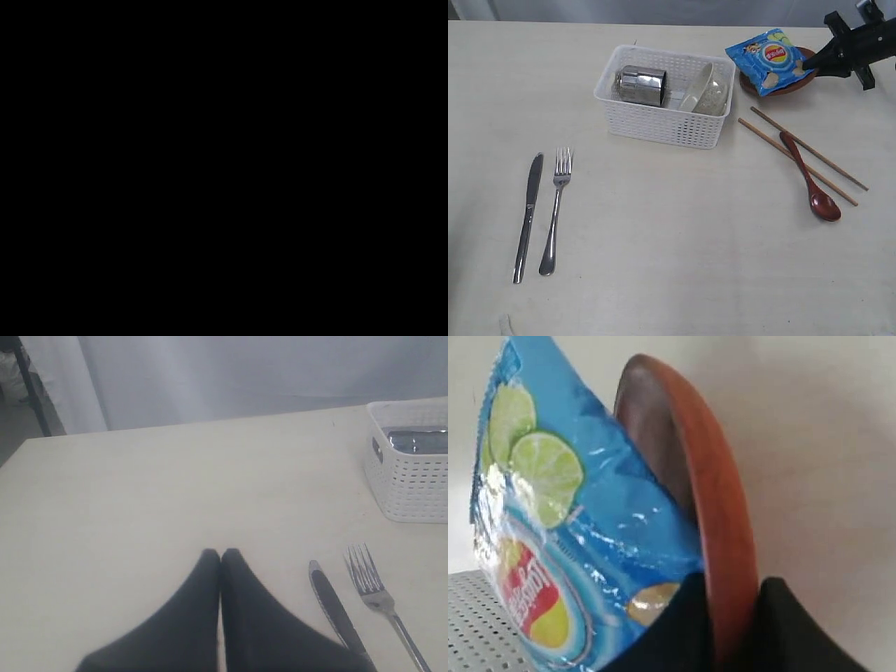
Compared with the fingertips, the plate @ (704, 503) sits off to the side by 0.005 metres to the left.
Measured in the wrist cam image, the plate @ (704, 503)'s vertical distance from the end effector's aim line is 0.037 metres up.
